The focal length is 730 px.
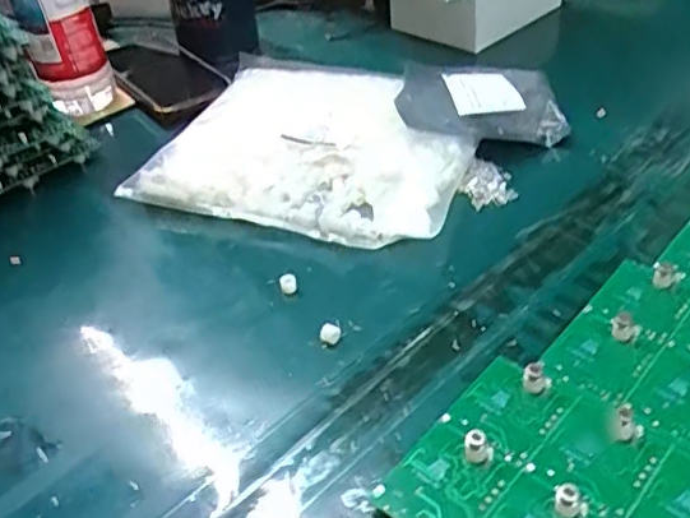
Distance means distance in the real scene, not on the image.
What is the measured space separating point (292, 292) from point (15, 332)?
0.169 metres

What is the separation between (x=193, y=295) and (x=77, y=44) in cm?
34.0

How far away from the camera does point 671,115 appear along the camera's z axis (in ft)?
1.853

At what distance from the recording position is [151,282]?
0.463 metres

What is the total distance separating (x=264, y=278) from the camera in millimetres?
466

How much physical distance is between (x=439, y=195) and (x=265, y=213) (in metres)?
0.121

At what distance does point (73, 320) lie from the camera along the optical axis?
44.4cm

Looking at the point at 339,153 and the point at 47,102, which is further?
the point at 47,102

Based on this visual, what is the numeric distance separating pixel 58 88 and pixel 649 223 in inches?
20.45

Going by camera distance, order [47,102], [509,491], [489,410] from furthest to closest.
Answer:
[47,102]
[489,410]
[509,491]

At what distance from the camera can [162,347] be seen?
16.23 inches

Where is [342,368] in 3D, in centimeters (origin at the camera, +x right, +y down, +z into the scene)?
(-0.1, 6.0, 39.7)

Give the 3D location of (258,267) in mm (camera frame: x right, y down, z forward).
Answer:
(-57, 5, 479)

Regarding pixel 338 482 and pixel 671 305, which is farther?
pixel 671 305

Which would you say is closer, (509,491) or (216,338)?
(509,491)

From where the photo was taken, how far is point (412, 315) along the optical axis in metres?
0.424

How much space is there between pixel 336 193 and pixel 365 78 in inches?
5.88

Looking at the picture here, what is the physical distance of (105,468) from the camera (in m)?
0.356

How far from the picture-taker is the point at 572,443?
0.335 meters

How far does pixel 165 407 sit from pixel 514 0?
1.766ft

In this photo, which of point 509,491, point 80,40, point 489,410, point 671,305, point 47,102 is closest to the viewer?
point 509,491

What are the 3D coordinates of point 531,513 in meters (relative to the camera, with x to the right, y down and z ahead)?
(0.079, 0.108, 0.309)

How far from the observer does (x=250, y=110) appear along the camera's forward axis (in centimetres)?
58.0
